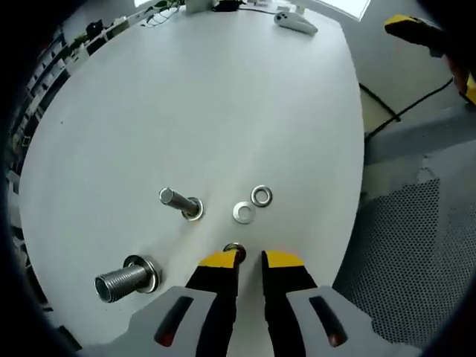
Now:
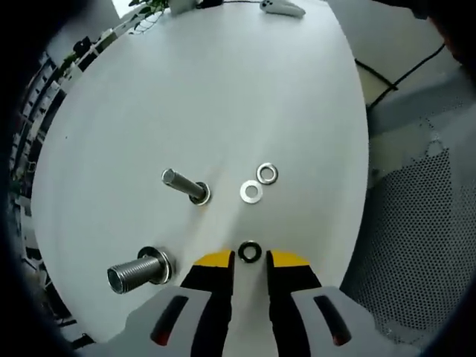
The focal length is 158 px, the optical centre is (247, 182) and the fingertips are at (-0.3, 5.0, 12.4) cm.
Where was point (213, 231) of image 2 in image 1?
[203, 247]
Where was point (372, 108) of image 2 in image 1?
[371, 138]
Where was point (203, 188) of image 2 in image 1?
[196, 204]
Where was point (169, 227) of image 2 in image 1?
[157, 238]
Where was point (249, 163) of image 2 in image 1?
[243, 183]
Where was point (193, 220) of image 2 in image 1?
[183, 233]
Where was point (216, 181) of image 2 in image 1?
[208, 197]
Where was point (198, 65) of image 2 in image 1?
[204, 71]
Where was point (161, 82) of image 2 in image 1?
[165, 83]
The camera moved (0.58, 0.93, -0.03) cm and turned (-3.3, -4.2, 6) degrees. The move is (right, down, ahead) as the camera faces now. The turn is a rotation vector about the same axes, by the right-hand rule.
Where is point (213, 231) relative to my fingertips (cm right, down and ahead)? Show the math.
Match in image 1: (203, 247)
Lens distortion: small
Corrected for the turn = (203, 247) rotated by (3.3, 4.2, -6) degrees = (222, 239)
Disparity in x = 222 - 213 = 9 px, too small to triangulate
Depth ~ 13.2 cm
Right of the camera ~ -2.9 cm
Down from the camera ~ 4.3 cm
From the fingertips = (right, down, depth) - fingertips = (-2.9, 4.3, 13.2) - (-0.3, 5.0, 12.4) = (-2.6, -0.7, 0.8) cm
Between the fingers? maybe
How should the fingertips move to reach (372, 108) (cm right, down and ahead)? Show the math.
Match in image 1: (371, 138)
Lens distortion: too large to triangulate
Depth ~ 15.4 cm
Right of the camera ~ 18.0 cm
Down from the camera ~ -10.5 cm
From the fingertips = (right, down, depth) - fingertips = (18.0, -10.5, 15.4) - (-0.3, 5.0, 12.4) = (18.3, -15.5, 3.0) cm
Between the fingers? no
